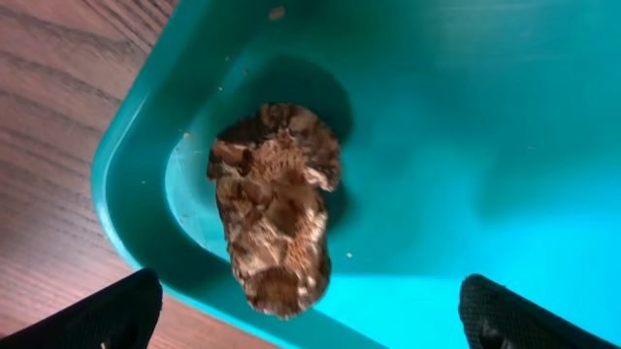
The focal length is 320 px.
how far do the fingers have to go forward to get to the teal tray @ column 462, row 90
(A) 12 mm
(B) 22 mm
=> B
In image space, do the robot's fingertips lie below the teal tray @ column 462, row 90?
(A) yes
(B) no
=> A
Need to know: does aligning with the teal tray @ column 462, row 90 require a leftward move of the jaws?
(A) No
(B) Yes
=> A
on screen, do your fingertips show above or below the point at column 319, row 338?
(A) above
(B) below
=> A
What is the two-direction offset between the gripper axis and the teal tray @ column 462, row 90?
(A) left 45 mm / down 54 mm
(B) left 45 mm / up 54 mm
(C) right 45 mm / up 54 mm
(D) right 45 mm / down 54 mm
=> C
